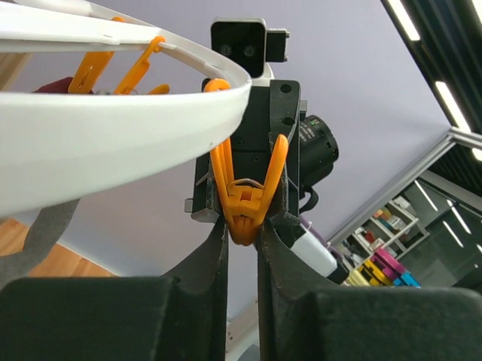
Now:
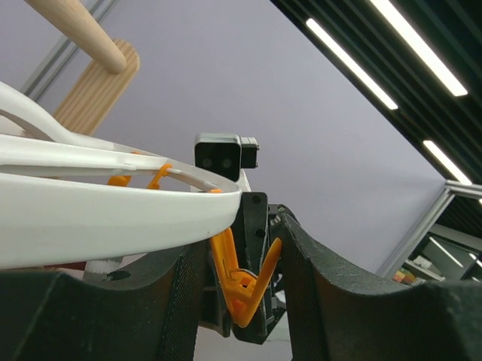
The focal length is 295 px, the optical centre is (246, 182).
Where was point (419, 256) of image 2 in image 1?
[400, 197]
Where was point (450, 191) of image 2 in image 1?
[452, 138]
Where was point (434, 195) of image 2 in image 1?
[435, 141]
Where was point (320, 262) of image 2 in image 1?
on the gripper
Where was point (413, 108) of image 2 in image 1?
[436, 42]
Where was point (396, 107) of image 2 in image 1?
[418, 38]
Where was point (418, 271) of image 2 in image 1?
[395, 210]
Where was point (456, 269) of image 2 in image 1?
[431, 212]
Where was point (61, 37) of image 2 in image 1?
out of view
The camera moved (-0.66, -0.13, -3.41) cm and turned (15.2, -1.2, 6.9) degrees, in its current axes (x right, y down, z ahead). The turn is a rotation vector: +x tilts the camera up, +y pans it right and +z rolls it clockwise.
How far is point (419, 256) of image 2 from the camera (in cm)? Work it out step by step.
Same point in image 1: (400, 197)
Lens distortion: small
With the camera's turn undone = (400, 197) rotated by (-15.2, 1.2, -6.9) degrees = (420, 258)
Parallax in y = 258 - 256 = 2 px, too small to triangulate
Depth by eye: about 410.9 cm
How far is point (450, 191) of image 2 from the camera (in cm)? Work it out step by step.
Same point in image 1: (452, 138)
Lens distortion: small
With the camera's turn undone = (452, 138) rotated by (-15.2, 1.2, -6.9) degrees = (456, 192)
Parallax in x = 456 - 450 = 6 px, too small to triangulate
Depth by eye: about 86.6 cm
